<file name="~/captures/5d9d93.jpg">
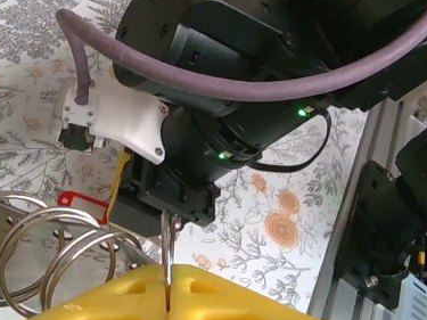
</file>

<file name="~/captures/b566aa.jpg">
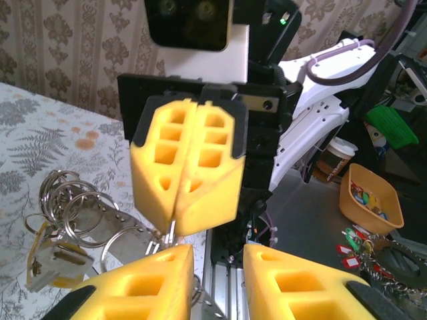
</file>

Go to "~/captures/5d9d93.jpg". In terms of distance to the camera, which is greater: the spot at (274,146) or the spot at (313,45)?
The spot at (274,146)
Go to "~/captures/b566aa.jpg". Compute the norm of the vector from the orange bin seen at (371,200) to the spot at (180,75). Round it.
89 centimetres
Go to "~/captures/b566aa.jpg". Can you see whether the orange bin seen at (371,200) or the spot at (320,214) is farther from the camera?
The orange bin seen at (371,200)
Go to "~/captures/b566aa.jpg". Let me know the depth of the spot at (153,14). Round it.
13 centimetres
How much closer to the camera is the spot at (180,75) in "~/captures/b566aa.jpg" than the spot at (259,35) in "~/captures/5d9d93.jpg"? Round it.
4 centimetres
